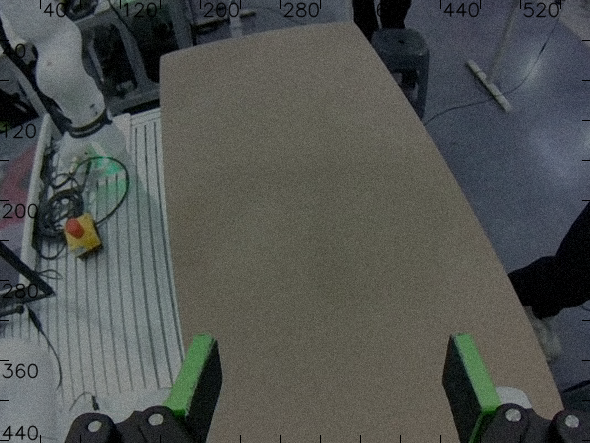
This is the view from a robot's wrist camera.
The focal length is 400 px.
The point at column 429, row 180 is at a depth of 31.9 in.
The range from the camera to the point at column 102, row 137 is 38.9 in.
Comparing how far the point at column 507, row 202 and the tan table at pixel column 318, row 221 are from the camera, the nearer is the tan table at pixel column 318, row 221.
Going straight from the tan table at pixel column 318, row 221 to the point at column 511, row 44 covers 112.8 in.
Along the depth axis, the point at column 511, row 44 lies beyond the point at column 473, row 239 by 75.2 in.
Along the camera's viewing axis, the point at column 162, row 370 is 29.6 in out.
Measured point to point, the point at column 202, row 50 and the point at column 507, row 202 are 62.5 in apart.
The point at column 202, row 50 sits 43.3 in from the camera.
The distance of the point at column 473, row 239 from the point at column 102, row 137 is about 36.9 in.
